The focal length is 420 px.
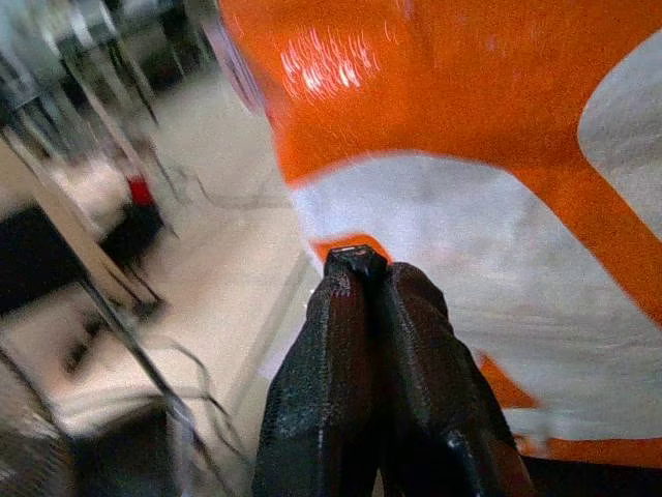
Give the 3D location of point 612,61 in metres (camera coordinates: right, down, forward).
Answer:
(0.074, -0.048, 0.109)

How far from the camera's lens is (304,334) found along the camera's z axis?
2.83 inches

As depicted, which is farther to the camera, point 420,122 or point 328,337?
point 420,122

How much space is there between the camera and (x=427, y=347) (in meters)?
0.07

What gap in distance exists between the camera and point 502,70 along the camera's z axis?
123 mm

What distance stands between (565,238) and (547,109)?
1.81 inches

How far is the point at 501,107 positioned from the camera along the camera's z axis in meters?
0.13

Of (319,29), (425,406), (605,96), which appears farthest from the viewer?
(319,29)

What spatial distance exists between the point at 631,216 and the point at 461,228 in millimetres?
53

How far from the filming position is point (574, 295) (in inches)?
6.09

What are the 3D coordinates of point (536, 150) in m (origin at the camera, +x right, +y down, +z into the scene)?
(0.064, -0.029, 0.131)

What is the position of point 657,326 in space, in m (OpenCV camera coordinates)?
(0.116, 0.029, 0.148)

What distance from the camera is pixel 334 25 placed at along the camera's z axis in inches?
5.79

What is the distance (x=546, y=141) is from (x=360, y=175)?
0.07 m

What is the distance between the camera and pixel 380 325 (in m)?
0.08

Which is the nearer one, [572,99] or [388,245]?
[572,99]

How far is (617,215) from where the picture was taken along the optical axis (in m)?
0.13

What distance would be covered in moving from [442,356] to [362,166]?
4.69 inches

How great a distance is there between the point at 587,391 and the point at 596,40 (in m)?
0.15

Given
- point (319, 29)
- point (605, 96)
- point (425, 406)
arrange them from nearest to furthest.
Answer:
point (425, 406) → point (605, 96) → point (319, 29)

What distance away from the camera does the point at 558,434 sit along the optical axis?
216 mm

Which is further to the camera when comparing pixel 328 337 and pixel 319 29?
pixel 319 29

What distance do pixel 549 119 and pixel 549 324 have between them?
8.6cm
